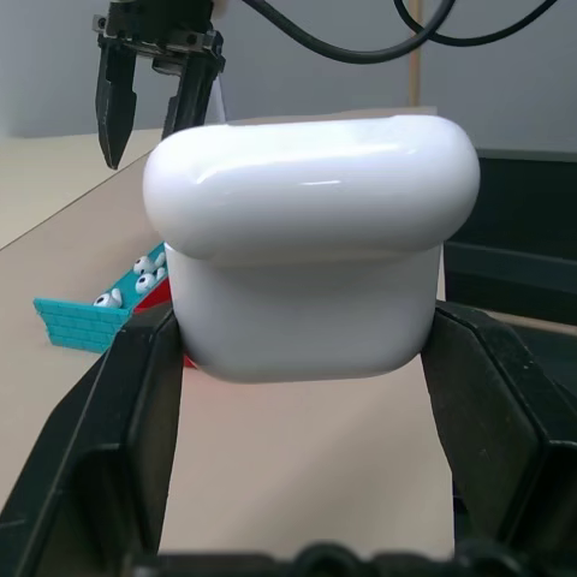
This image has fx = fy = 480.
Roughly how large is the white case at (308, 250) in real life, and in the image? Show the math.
True span ≈ 4.5 cm
Edges: (167, 258), (441, 243)
Span in the image = √((441 - 167)² + (258 - 243)²) = 274 px
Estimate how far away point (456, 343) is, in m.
0.081
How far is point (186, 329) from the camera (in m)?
0.088
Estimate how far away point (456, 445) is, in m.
0.078
